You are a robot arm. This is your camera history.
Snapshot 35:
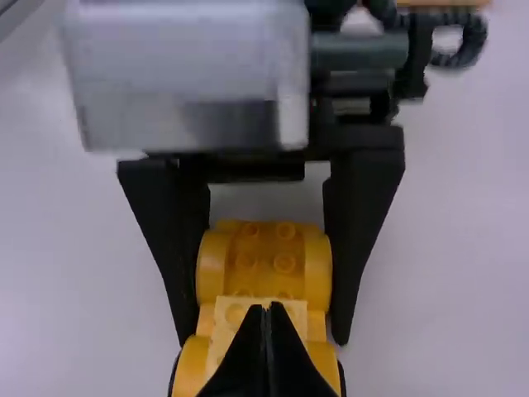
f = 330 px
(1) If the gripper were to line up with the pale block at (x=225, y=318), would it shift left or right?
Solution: left
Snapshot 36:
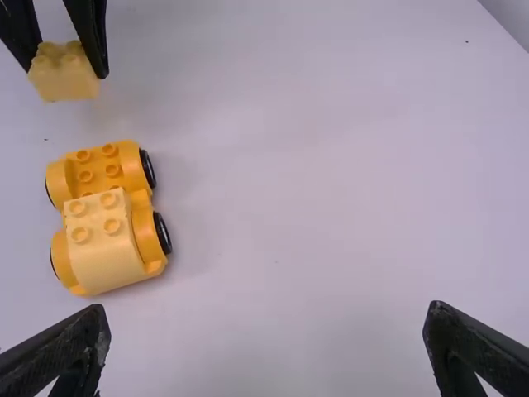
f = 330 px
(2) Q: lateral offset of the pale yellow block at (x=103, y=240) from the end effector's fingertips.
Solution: left 8.5 cm
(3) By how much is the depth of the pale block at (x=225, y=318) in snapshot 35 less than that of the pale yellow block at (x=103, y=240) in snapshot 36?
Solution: 5.7 cm
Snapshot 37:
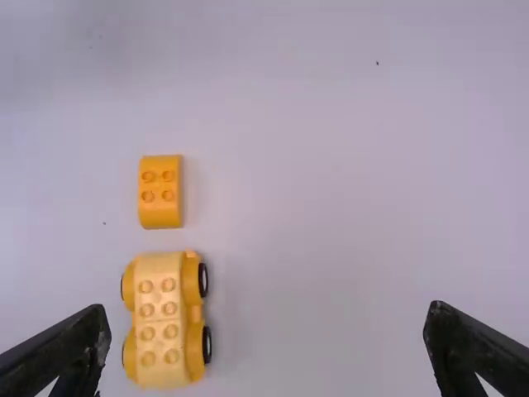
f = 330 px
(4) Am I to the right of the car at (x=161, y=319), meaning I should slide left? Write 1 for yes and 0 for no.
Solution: 1
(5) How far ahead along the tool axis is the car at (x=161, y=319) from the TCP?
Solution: about 9.1 cm
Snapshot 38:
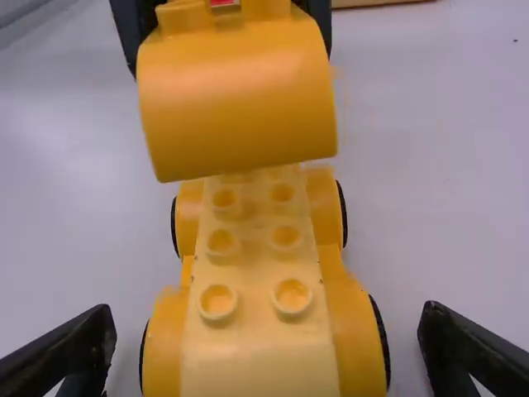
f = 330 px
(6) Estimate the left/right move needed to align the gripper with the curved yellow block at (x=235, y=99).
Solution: left 0.6 cm
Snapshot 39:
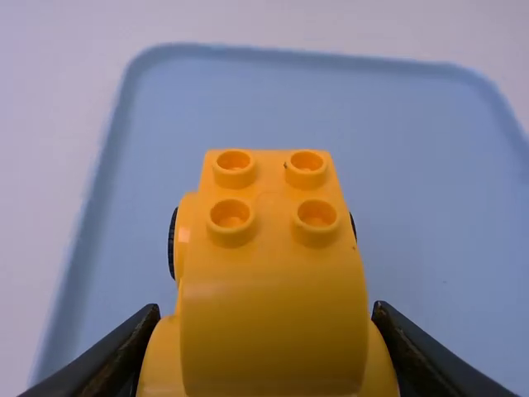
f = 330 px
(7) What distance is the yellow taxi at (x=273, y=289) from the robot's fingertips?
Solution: about 4.3 cm
